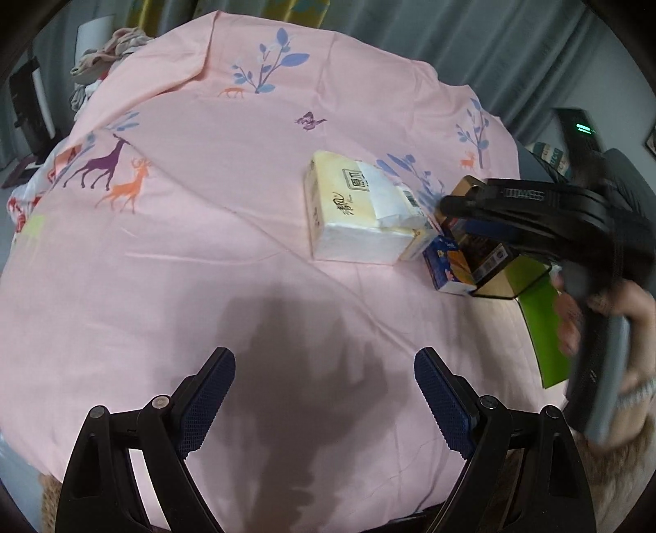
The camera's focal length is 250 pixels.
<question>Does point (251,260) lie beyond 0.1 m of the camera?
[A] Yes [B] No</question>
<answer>[A]</answer>
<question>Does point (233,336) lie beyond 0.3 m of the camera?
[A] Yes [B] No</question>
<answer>[B]</answer>
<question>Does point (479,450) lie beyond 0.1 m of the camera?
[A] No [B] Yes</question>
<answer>[A]</answer>
